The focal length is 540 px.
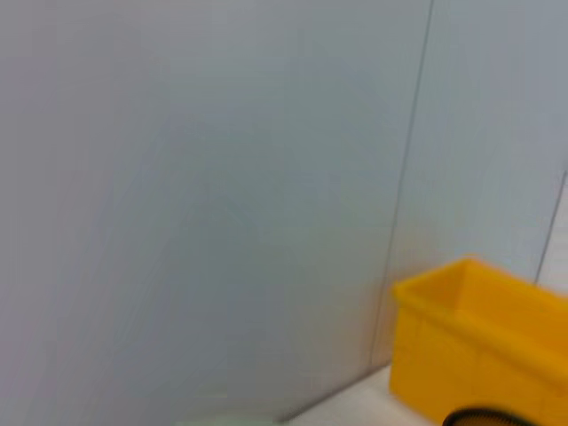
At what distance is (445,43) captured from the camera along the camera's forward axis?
514 mm

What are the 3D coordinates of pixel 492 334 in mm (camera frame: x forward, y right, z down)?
(470, 184, 102)

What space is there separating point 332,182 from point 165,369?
0.670 feet

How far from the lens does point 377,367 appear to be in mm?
616

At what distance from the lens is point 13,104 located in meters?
0.282

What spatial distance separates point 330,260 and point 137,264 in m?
0.199

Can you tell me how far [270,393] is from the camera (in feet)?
1.634

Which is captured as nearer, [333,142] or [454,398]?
[333,142]

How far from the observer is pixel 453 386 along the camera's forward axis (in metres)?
0.508

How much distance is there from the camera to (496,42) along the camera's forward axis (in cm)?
57.2

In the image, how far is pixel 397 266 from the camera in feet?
1.904

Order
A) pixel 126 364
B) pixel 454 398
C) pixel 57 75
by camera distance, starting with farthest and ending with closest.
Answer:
pixel 454 398
pixel 126 364
pixel 57 75

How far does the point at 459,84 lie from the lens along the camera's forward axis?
0.550m

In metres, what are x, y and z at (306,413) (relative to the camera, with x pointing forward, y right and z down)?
(0.532, 0.028, 0.194)

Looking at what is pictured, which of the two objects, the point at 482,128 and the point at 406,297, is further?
the point at 482,128

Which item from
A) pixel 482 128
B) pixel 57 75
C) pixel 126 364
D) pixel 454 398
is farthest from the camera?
pixel 482 128

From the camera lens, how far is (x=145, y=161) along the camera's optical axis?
0.342 metres

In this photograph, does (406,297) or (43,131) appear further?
(406,297)

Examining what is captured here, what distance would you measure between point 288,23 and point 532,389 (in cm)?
34.9

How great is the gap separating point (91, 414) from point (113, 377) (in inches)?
1.08

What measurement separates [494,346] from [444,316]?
49 mm

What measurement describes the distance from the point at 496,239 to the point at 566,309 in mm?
194

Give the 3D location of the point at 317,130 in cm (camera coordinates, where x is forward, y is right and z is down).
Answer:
(43.6, 3.2, -6.9)
